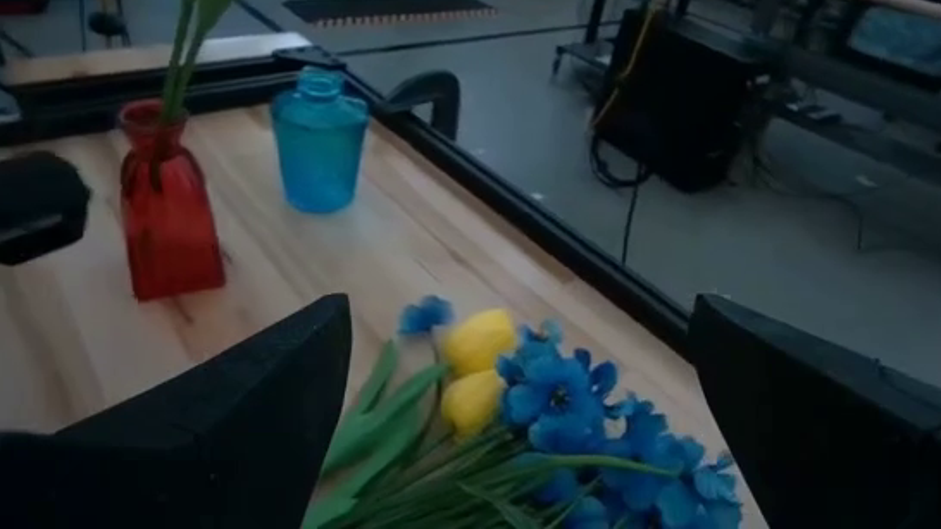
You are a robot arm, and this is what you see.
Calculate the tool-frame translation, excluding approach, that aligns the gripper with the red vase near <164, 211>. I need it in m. left 0.185 m, then down 0.049 m
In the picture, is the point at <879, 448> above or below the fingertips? below
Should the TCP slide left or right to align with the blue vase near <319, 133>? left
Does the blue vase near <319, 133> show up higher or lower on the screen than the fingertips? higher
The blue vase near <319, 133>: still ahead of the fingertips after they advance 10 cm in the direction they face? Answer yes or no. yes
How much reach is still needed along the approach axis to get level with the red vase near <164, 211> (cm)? roughly 20.0 cm
